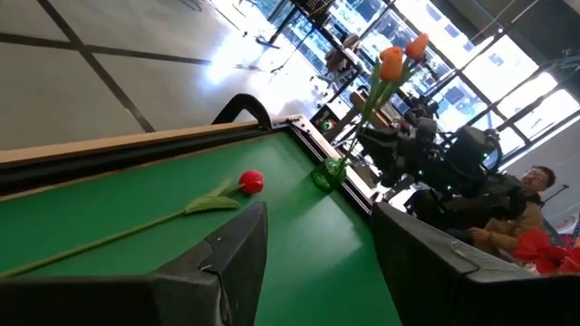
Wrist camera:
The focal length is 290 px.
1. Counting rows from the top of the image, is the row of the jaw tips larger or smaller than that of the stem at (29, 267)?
The row number is smaller for the jaw tips.
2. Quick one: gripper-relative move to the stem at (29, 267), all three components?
20.8 centimetres left, 9.0 centimetres down and 8.1 centimetres forward, gripper frame.
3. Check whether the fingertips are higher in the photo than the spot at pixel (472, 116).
No.
